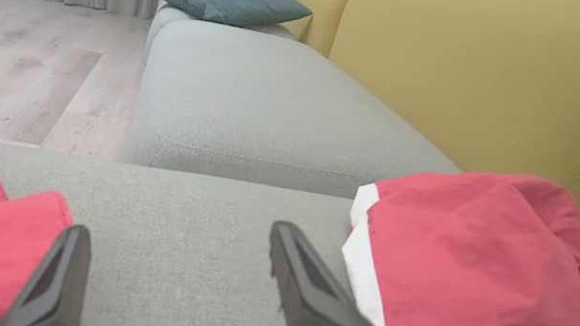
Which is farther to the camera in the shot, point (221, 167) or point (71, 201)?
point (221, 167)

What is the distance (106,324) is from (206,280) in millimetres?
82

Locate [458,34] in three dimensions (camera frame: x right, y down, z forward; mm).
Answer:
(333, -259, 1062)

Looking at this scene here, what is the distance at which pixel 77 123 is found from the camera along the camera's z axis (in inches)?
55.98

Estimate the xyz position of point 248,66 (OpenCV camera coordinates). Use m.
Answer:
(-0.094, -0.216, 1.059)

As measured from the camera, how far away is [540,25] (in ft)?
2.83

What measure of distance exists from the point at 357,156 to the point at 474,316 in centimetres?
46.5

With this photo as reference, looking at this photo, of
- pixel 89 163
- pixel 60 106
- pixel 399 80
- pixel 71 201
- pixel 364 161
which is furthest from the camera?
pixel 60 106

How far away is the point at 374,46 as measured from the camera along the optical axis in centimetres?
141.6

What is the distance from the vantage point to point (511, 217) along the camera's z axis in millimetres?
345

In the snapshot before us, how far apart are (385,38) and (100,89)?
108.4cm

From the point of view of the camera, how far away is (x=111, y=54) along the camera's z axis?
7.512 ft

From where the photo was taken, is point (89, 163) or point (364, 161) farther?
point (364, 161)

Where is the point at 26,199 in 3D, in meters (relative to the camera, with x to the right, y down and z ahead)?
(-0.145, 0.019, 0.234)

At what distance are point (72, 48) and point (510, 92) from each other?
201.4cm

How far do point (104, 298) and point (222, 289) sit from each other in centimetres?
8.1

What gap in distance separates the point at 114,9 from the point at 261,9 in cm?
223.3

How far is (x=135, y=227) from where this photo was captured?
34.9 cm

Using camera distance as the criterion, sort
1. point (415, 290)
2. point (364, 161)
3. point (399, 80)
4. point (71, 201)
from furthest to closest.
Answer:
point (399, 80)
point (364, 161)
point (71, 201)
point (415, 290)

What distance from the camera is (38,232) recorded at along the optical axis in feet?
0.70

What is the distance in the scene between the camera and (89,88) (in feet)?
5.72

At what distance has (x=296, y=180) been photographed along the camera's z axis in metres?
0.69

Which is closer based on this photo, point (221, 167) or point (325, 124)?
point (221, 167)
